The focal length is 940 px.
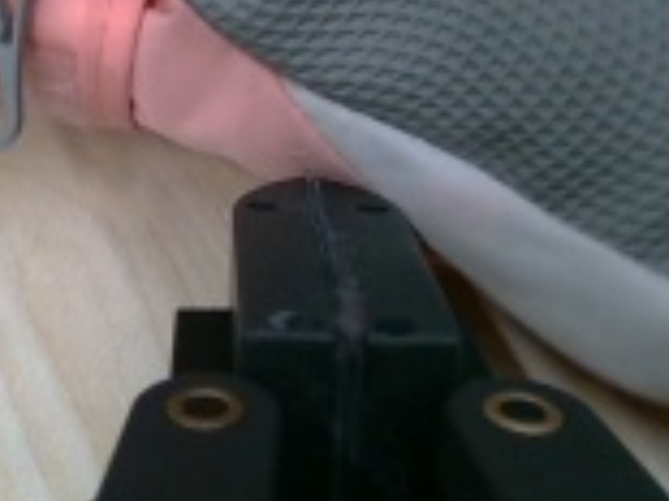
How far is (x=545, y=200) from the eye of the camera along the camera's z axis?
86 mm

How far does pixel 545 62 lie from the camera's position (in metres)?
0.08

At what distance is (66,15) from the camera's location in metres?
0.10

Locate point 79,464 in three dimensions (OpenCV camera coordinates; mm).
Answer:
(-31, 26, 111)

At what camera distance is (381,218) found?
88 millimetres

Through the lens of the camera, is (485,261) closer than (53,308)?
Yes

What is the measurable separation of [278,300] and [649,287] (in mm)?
34

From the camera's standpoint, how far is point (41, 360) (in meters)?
0.12

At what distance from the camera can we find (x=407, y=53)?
8.5cm

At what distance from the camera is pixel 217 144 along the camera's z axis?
0.319ft

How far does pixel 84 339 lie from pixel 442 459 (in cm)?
6.1

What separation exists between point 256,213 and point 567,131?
0.094 feet

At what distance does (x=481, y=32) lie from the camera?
0.274 feet

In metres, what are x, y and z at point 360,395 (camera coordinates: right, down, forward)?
(0.002, 0.011, 0.073)

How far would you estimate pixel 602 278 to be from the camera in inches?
3.46

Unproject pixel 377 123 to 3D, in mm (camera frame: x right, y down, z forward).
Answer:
(4, -12, 87)

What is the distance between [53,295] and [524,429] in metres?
0.07

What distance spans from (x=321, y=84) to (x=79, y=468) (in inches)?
2.21

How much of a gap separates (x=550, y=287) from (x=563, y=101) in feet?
0.06

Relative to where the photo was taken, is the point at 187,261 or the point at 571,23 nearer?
the point at 571,23
